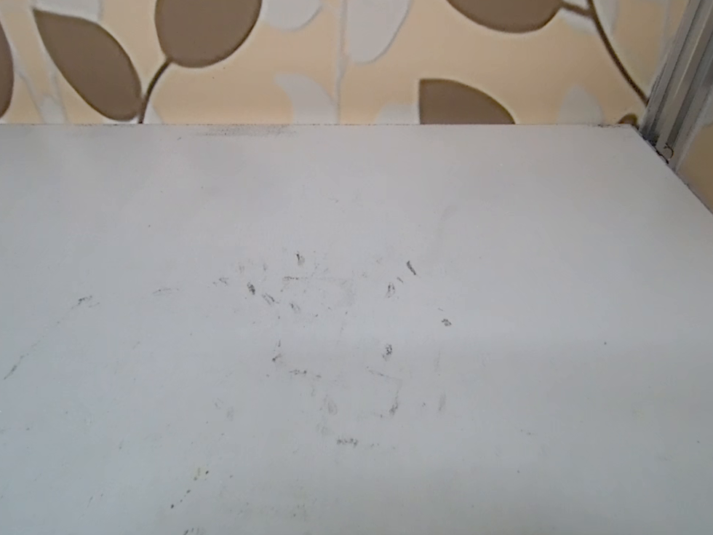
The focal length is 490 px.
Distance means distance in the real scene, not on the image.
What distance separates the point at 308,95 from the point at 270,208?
16.6 centimetres

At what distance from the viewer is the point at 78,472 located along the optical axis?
208 millimetres

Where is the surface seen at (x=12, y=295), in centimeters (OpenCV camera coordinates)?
(-20.2, 1.6, 29.2)

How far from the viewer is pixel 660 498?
0.643ft

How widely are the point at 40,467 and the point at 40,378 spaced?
0.052 meters

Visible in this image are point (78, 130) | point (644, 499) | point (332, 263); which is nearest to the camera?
point (644, 499)

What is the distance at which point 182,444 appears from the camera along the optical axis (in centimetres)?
21.7

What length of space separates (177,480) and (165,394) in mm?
46

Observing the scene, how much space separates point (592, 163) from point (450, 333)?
0.756 ft

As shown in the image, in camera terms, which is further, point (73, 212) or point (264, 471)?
point (73, 212)

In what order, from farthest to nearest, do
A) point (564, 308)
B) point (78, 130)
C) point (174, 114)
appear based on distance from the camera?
point (174, 114) → point (78, 130) → point (564, 308)

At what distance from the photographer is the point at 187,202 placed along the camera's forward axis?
0.367 metres

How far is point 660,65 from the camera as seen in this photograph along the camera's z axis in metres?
0.465

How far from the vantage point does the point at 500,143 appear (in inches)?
17.12

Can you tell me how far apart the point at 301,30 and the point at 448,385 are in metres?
0.339

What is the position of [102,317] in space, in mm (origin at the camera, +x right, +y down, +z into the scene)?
(-142, 27, 278)

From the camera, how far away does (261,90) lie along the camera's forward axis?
1.569ft

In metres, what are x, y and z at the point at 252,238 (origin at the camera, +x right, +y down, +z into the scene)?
(-0.069, -0.017, 0.334)

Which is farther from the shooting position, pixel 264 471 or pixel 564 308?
pixel 564 308

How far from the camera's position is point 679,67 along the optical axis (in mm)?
450

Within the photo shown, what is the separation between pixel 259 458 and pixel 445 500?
0.081 metres

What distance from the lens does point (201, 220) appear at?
350mm
